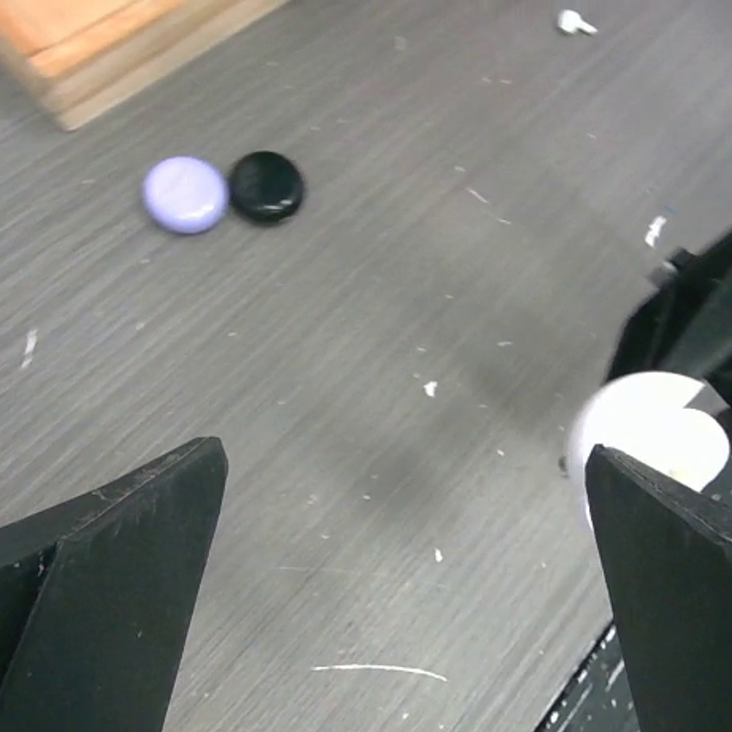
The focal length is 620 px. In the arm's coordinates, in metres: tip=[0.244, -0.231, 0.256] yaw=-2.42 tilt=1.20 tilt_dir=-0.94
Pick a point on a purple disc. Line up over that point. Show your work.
Purple disc: at (184, 190)
Where the gripper would land: (309, 526)
Gap right in the picture ≈ -0.092 m
Gap up in the picture ≈ 0.195 m
Picture right, in the arm's axes = (cos(yaw), sin(yaw)) = (cos(-2.42), sin(-2.42)) = (-0.751, -0.661)
Picture up, in the arm's axes = (-sin(yaw), cos(yaw)) = (0.661, -0.751)
Move = gap right * picture right + gap up * picture up = -0.092 * (-0.751, -0.661) + 0.195 * (0.661, -0.751) = (0.198, -0.086) m
New position = tip + move = (0.244, -0.231) + (0.198, -0.086) = (0.442, -0.317) m
Distance to move = sqrt(0.198^2 + (-0.086)^2) = 0.216 m
Lined up before moving (within 0.02 m)? 0.216 >= 0.02, so no
